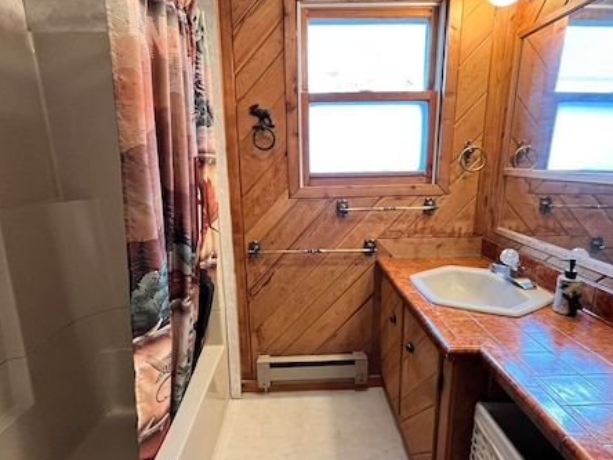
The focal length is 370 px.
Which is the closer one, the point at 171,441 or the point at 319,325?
the point at 171,441

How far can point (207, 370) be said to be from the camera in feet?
5.70

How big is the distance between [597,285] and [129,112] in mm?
1632

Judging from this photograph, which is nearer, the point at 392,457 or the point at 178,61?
the point at 178,61

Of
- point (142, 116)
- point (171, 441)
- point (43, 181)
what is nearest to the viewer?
point (142, 116)

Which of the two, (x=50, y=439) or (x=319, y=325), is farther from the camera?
(x=319, y=325)

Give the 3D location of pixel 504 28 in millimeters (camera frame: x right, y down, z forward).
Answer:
(982, -991, 1867)

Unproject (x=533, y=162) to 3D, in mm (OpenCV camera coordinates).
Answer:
(1024, -300, 1666)

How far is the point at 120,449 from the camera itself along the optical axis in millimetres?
1642

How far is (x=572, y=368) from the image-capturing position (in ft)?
3.28

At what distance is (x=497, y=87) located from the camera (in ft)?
6.25

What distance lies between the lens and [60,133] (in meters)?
1.82

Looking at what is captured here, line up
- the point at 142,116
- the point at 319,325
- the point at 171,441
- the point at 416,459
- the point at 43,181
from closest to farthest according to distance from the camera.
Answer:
the point at 142,116 < the point at 171,441 < the point at 416,459 < the point at 43,181 < the point at 319,325

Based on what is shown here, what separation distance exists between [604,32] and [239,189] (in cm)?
164

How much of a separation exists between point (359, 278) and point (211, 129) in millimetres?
1122

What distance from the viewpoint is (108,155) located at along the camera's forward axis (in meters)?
1.83

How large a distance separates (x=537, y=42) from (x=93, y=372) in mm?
2617

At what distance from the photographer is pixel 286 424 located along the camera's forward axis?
1.93 m

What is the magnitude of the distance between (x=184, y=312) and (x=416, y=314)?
90 cm

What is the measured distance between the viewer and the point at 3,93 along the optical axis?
158cm

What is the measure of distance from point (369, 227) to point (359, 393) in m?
1.00

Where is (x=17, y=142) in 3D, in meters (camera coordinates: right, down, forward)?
(-1.25, -0.37, 1.63)

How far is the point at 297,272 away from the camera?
6.91 feet
